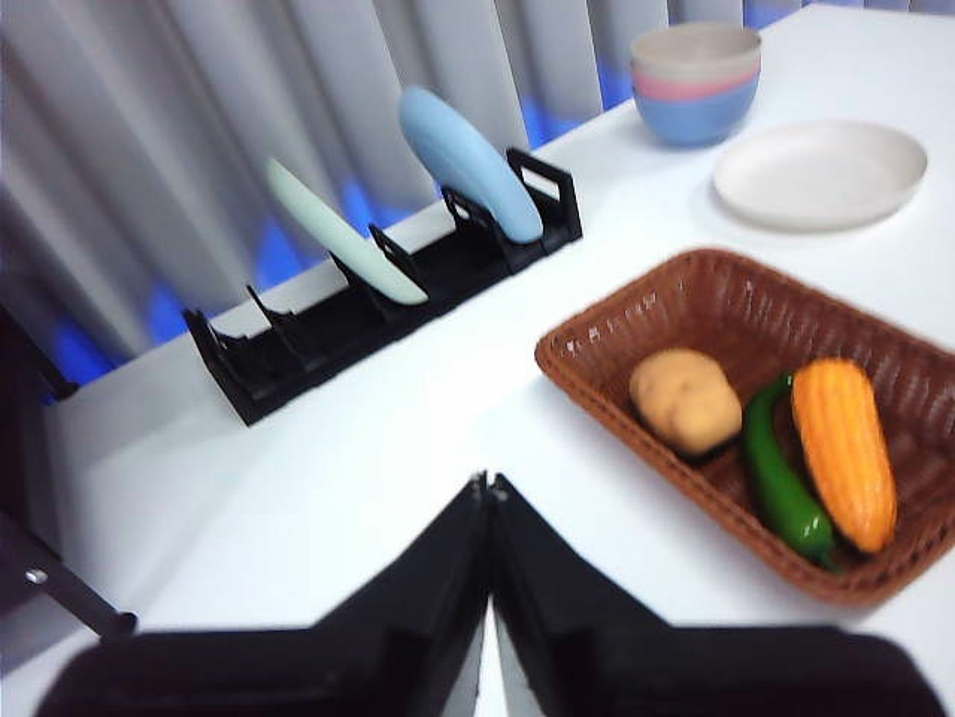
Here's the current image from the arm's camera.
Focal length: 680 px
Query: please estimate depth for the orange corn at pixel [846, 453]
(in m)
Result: That's 0.398 m.
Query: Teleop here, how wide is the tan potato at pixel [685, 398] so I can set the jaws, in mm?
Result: Roughly 63 mm.
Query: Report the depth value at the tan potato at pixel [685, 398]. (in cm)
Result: Estimated at 44.3 cm.
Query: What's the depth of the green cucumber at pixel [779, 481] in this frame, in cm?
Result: 41.0 cm, roughly.
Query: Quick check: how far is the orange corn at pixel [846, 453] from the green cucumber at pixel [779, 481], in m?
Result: ~0.041 m
